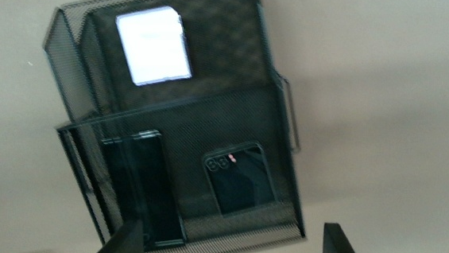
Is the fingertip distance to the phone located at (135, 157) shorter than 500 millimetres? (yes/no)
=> Yes
